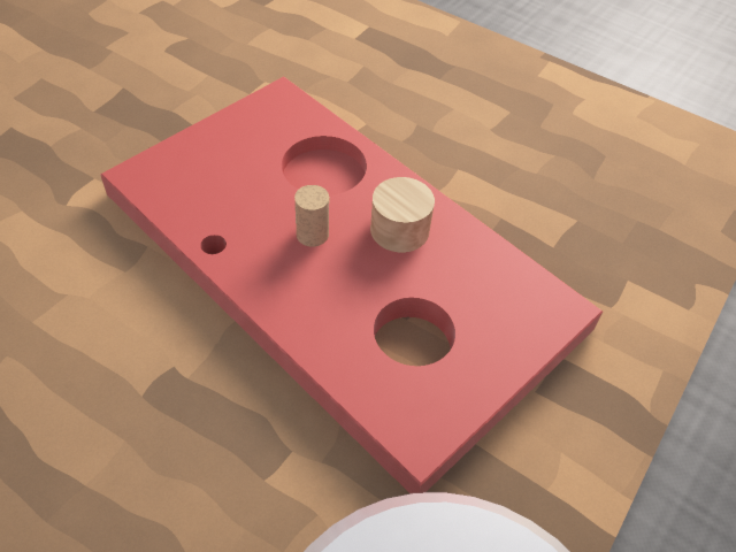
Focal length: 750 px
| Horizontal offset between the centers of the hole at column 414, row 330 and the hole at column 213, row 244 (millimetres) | 76 |
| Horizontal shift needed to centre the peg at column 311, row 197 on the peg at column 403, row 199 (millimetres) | 31 |
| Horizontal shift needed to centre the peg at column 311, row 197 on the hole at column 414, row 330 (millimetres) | 53 |
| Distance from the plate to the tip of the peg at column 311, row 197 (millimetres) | 19 |
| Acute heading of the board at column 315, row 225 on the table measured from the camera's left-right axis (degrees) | 46 |
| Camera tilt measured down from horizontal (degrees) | 52 |
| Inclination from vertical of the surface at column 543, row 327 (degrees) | 90 |
